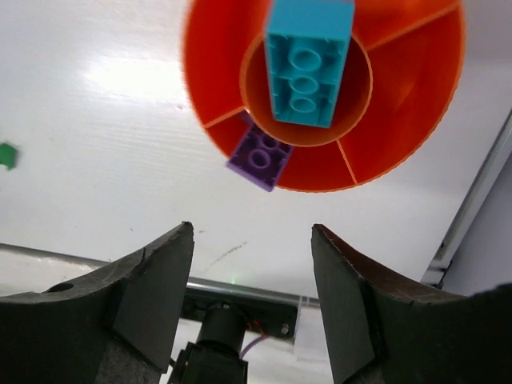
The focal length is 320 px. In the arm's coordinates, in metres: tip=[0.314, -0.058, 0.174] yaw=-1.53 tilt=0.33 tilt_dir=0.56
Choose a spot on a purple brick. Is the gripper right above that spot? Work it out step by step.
Purple brick: at (260, 158)
Where the gripper would land: (267, 177)
Error right in the picture ≈ -0.007 m
Error up in the picture ≈ 0.006 m
Picture right, in the arm's axes = (cos(yaw), sin(yaw)) = (cos(-1.53), sin(-1.53)) = (0.041, -0.999)
Picture up, in the arm's axes = (-sin(yaw), cos(yaw)) = (0.999, 0.041)
Move = error right × picture right + error up × picture up = -0.007 × (0.041, -0.999) + 0.006 × (0.999, 0.041) = (0.006, 0.007) m
New position = tip + move = (0.314, -0.058) + (0.006, 0.007) = (0.320, -0.051) m
Length of the move = √(0.006² + 0.007²) = 0.009 m
Lined up (within 0.02 m)? 0.009 < 0.02, so yes
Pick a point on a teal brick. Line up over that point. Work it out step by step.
Teal brick: at (308, 60)
Where the gripper would land: (267, 177)
Error right in the picture ≈ 0.020 m
Error up in the picture ≈ 0.070 m
Picture right, in the arm's axes = (cos(yaw), sin(yaw)) = (cos(-1.53), sin(-1.53)) = (0.041, -0.999)
Picture up, in the arm's axes = (-sin(yaw), cos(yaw)) = (0.999, 0.041)
Move = error right × picture right + error up × picture up = 0.020 × (0.041, -0.999) + 0.070 × (0.999, 0.041) = (0.071, -0.017) m
New position = tip + move = (0.314, -0.058) + (0.071, -0.017) = (0.385, -0.075) m
Length of the move = √(0.071² + (-0.017)²) = 0.073 m
Lined up to begin with (within 0.02 m)? 0.073 ≥ 0.02, so no
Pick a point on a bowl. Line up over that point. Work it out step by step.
Bowl: at (400, 104)
Where the gripper would land: (267, 177)
Error right in the picture ≈ 0.082 m
Error up in the picture ≈ 0.027 m
Picture right, in the arm's axes = (cos(yaw), sin(yaw)) = (cos(-1.53), sin(-1.53)) = (0.041, -0.999)
Picture up, in the arm's axes = (-sin(yaw), cos(yaw)) = (0.999, 0.041)
Move = error right × picture right + error up × picture up = 0.082 × (0.041, -0.999) + 0.027 × (0.999, 0.041) = (0.030, -0.081) m
New position = tip + move = (0.314, -0.058) + (0.030, -0.081) = (0.344, -0.139) m
Length of the move = √(0.030² + (-0.081)²) = 0.086 m
Lined up to begin with (within 0.02 m)? 0.086 ≥ 0.02, so no
